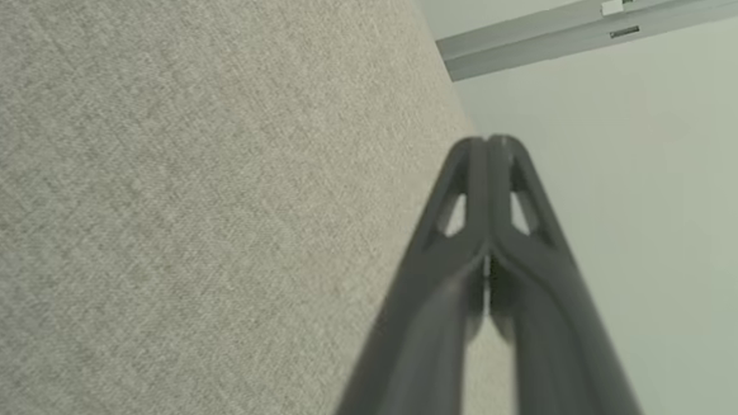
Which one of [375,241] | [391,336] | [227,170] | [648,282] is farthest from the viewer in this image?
[648,282]

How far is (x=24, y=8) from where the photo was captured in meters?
0.160

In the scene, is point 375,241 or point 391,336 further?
point 375,241

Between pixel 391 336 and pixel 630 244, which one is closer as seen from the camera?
pixel 391 336

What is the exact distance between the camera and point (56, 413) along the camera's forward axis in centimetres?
16.3

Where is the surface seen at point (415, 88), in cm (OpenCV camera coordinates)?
(2.7, -6.9, 35.5)

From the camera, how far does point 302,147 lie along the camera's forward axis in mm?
249

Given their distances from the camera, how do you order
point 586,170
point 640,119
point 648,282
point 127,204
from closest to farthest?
point 127,204
point 640,119
point 586,170
point 648,282

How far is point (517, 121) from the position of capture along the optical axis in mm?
802

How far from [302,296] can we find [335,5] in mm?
135

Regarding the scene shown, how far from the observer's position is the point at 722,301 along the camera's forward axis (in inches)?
34.25

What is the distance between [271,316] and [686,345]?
3.002 ft

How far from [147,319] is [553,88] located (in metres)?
0.671

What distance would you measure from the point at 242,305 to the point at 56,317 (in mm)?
61

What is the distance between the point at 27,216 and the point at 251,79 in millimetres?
92

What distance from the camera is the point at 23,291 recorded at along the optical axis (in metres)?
0.157

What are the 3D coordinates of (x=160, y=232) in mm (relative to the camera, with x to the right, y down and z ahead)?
(-58, 6, 189)

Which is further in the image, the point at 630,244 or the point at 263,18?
the point at 630,244

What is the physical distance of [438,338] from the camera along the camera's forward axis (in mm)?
71

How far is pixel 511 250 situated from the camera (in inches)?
3.17

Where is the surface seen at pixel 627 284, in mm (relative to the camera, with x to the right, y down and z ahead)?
(391, 120, 915)

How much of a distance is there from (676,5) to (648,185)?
259 millimetres

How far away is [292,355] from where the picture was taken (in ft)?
0.760
